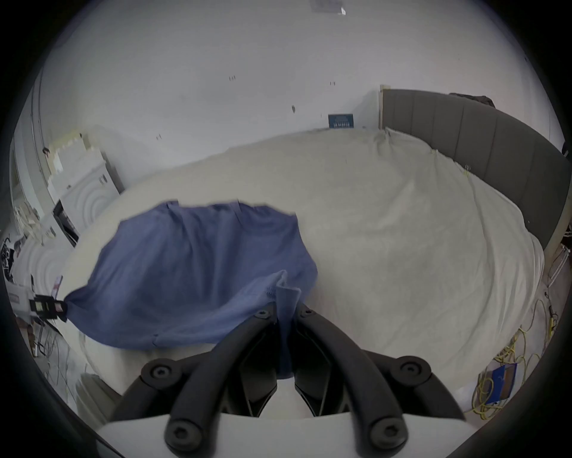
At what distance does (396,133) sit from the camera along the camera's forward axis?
0.661 meters

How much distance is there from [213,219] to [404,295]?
38.2cm

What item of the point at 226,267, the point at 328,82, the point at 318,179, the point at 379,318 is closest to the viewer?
the point at 379,318

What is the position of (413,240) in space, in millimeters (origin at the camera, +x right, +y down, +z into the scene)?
(232, 19, 252)

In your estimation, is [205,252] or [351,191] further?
[351,191]

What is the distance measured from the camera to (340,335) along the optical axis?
0.065 m

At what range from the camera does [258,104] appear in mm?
867

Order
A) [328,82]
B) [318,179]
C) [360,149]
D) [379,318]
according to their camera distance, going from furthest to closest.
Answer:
[328,82] → [360,149] → [318,179] → [379,318]

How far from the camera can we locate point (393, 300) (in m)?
0.191

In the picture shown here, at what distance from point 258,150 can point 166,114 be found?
31.85 inches

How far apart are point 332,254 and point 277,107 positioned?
1.028 m

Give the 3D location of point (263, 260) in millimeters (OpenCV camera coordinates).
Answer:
(-38, 50, 273)

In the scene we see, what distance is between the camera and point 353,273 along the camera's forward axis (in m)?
0.236

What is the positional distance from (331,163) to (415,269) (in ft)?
1.327

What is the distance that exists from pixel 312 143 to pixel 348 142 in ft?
0.533

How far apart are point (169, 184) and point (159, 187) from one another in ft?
0.260

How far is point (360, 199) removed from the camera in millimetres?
356

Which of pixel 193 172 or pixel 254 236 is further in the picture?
pixel 193 172

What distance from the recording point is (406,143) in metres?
0.577

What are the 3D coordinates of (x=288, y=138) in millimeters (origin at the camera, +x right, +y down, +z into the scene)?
(13, -521, 879)

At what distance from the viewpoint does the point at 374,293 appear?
206 millimetres

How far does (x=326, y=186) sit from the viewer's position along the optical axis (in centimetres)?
41.1
